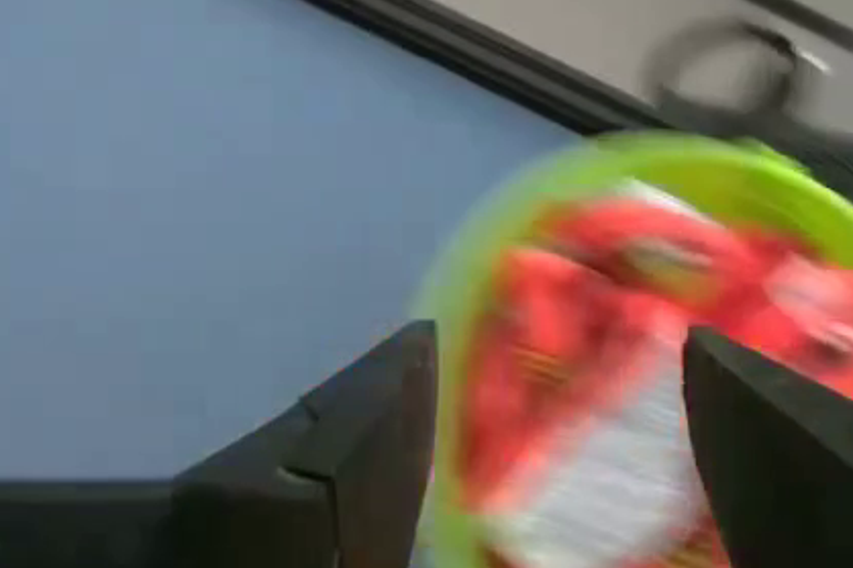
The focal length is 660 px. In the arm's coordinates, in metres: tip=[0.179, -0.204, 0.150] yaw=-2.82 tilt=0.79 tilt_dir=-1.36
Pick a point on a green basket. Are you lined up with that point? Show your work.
Green basket: at (462, 299)
Spot straight below the gripper: (527, 397)
Offset right in the image: about -0.015 m
Offset up in the image: about 0.023 m
Image right, in the arm's axes = (cos(yaw), sin(yaw)) = (cos(-2.82), sin(-2.82)) = (-0.949, -0.316)
Image up, in the arm's axes = (-sin(yaw), cos(yaw)) = (0.316, -0.949)
Move = offset right * image right + offset up * image up = -0.015 * (-0.949, -0.316) + 0.023 * (0.316, -0.949) = (0.022, -0.017) m
Target = tip + move = (0.179, -0.204) + (0.022, -0.017) = (0.201, -0.221) m
Length of the move = sqrt(0.022^2 + (-0.017)^2) = 0.028 m
Lined up (within 0.02 m)? 0.028 >= 0.02, so no
